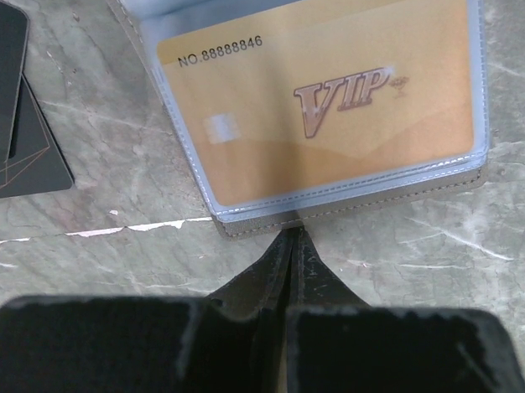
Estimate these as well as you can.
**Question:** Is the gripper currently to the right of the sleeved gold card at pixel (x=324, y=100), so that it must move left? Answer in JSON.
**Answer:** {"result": false}

